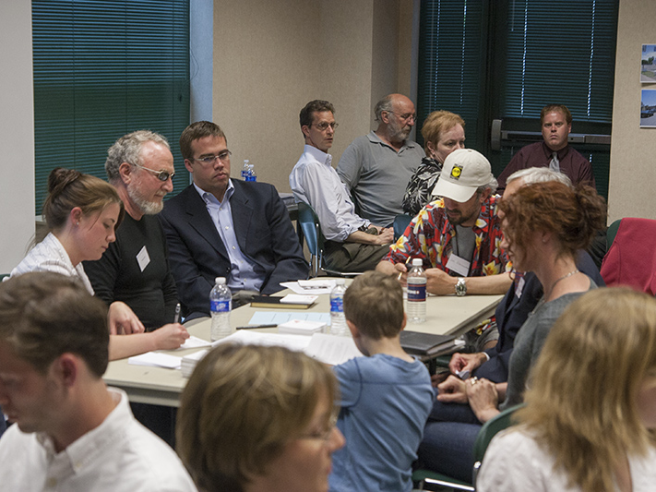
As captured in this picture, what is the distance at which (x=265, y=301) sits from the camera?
3.51 meters

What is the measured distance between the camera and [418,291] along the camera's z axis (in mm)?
3225

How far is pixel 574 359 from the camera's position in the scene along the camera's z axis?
138 centimetres

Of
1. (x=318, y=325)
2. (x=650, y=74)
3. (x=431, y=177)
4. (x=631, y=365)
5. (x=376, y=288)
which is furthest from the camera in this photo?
(x=650, y=74)

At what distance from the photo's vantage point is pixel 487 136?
7.97 m

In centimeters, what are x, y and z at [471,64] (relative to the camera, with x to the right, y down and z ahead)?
(144, -183, 792)

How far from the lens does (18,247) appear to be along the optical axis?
4.30 metres

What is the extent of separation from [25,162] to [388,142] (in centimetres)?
310

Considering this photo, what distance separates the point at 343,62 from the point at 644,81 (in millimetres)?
2748

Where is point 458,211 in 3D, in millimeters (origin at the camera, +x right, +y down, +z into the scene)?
(616, -162, 3727)

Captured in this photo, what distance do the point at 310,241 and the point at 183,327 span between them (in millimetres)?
2531

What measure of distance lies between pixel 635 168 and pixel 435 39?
7.98 feet

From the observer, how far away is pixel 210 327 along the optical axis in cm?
312

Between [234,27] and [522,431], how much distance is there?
5573mm

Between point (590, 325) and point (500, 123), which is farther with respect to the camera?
point (500, 123)

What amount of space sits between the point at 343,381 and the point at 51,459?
993 mm

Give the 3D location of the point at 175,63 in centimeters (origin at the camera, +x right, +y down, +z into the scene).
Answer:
(-120, -144, 626)

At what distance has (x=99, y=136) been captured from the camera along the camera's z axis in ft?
18.2

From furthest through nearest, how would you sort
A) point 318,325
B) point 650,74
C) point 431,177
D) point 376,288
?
point 650,74 → point 431,177 → point 318,325 → point 376,288

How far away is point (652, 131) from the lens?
6.76 m

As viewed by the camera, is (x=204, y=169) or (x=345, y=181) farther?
(x=345, y=181)

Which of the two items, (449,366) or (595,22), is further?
(595,22)

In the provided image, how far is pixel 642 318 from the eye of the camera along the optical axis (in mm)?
1357
